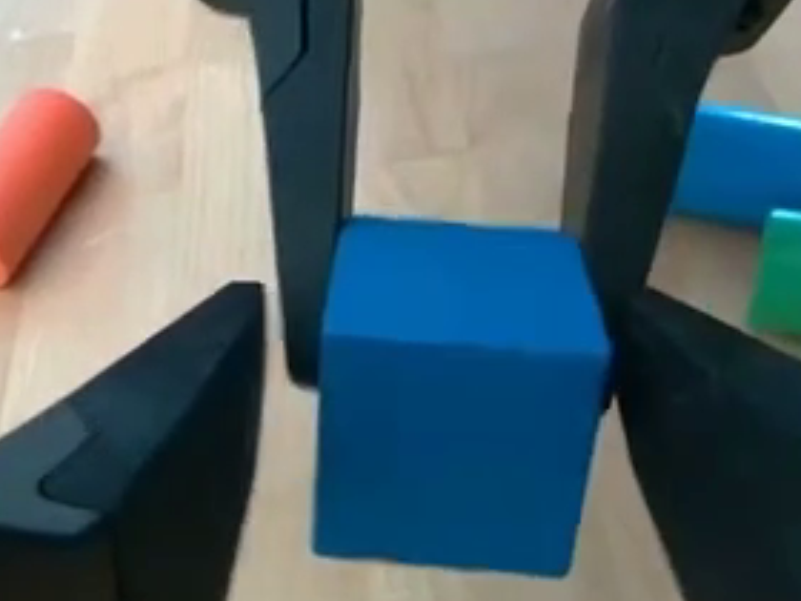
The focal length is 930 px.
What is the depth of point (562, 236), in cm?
11.3
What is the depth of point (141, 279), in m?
0.273
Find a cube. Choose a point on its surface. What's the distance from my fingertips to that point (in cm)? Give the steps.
Where the fingertips would meet: pixel (444, 340), depth: about 11.0 cm
Cube: pixel (464, 382), depth: about 9.3 cm
Ahead = object depth - fingertip depth = 9.3 - 11.0 = -1.7 cm
Right of the fingertips: about 0.1 cm
Down from the fingertips: about 0.1 cm
Distance = sqrt(ahead^2 + right^2 + down^2) = sqrt((-1.7)^2 + 0.1^2 + 0.1^2) = 1.7 cm
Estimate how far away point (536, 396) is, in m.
0.093
